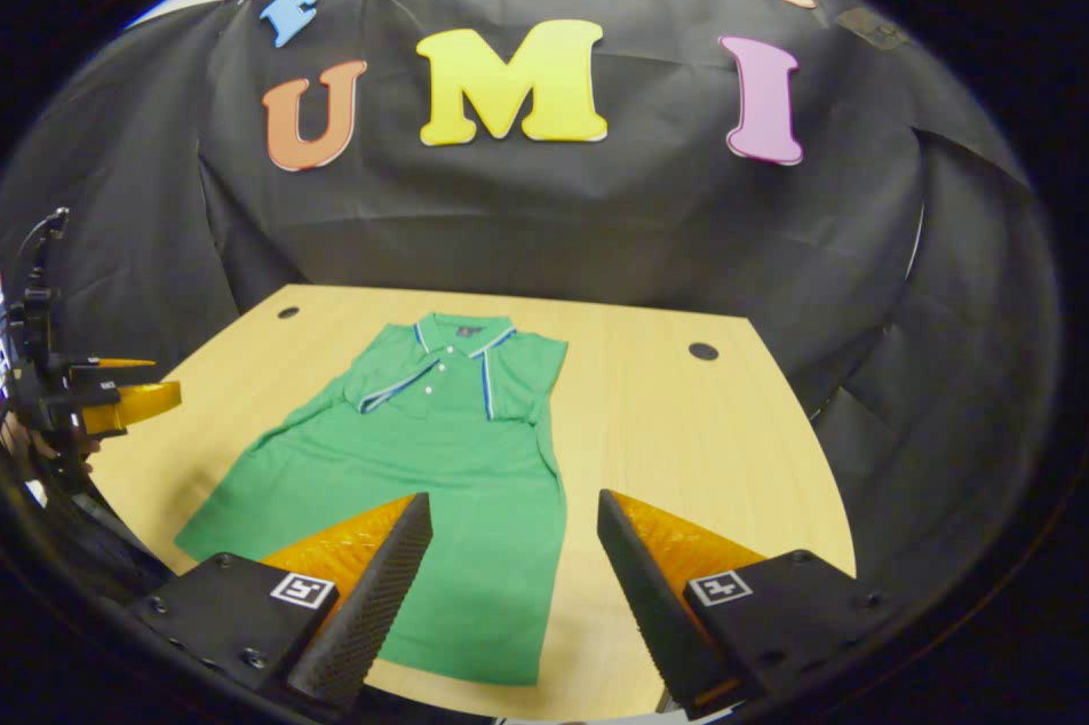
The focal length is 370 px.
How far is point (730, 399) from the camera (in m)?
0.439
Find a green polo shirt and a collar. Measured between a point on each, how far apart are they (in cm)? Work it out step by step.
Green polo shirt: at (429, 421), depth ≈ 42.9 cm
Collar: at (439, 327), depth ≈ 62.4 cm
Gap across the image ≈ 13.9 cm
Depth gap = 62.4 − 42.9 = 19.5 cm
Distance = √(gap across the image² + depth gap²) = √(13.9² + 19.5²) = 23.9 cm
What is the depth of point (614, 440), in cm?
39.6
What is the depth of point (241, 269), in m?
0.832
